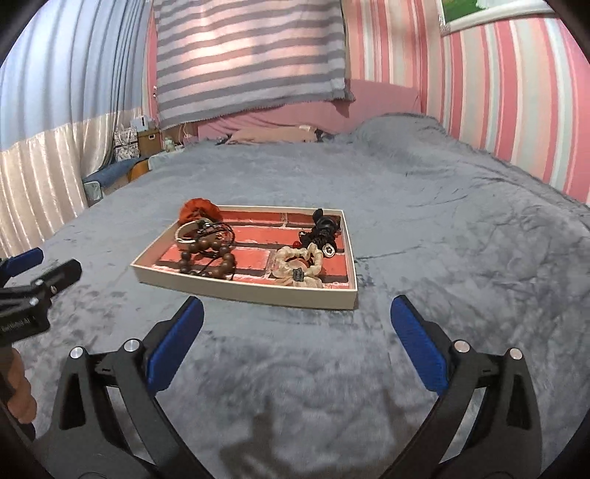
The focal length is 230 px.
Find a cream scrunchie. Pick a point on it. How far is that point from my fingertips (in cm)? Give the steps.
Where the fingertips would meet: at (296, 297), depth ≈ 12.9 cm
Cream scrunchie: at (285, 268), depth ≈ 30.0 cm
Ahead = object depth - fingertip depth = 30.0 - 12.9 = 17.1 cm
Right of the fingertips ≈ -1.3 cm
Down from the fingertips ≈ 0.8 cm
Total distance = sqrt(ahead^2 + right^2 + down^2) = sqrt(17.1^2 + (-1.3)^2 + 0.8^2) = 17.2 cm
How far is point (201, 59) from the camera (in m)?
1.416
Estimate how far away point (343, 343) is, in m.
0.228
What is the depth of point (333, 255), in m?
0.374
